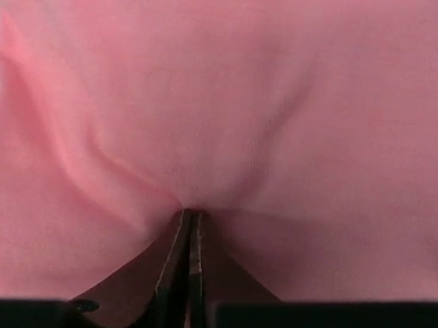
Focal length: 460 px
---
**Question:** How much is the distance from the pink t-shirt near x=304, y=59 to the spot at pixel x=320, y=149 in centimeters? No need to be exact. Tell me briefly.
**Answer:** approx 3 cm

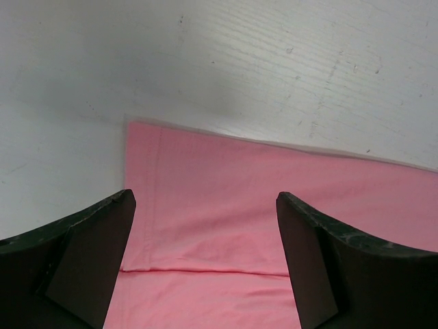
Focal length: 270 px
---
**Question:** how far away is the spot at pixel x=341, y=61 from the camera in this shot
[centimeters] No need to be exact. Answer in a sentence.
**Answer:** It's about 19 cm away.

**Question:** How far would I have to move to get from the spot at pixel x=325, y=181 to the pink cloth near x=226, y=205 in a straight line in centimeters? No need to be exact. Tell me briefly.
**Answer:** Around 9 cm.

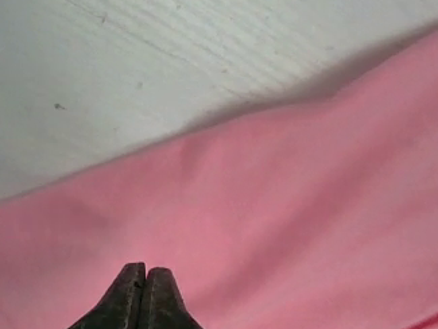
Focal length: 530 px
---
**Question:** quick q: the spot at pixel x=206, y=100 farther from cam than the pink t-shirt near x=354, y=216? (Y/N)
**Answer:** N

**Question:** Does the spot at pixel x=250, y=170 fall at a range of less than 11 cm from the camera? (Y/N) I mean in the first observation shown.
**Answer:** N

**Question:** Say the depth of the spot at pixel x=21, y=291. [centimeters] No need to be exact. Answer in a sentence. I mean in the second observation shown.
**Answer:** I'd say 7 cm.

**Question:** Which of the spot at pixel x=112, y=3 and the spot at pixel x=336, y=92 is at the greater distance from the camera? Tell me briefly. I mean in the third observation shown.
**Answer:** The spot at pixel x=336, y=92, by depth.

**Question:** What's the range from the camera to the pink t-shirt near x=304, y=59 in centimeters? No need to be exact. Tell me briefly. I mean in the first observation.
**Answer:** 15 cm.

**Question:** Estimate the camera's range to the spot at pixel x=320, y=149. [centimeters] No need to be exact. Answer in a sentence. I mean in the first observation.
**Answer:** I'd estimate 15 cm.

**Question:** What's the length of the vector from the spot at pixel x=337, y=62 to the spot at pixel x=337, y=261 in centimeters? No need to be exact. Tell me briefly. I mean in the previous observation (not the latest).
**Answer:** Estimated: 16 cm.

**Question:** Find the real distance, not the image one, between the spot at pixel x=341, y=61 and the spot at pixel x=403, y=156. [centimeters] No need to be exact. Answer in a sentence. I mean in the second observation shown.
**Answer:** I get 10 cm.

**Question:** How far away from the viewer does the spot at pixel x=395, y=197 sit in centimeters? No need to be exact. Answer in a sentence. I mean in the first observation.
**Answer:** Its depth is about 15 cm.

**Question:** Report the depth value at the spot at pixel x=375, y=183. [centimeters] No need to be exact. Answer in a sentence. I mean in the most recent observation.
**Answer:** I'd say 21 cm.

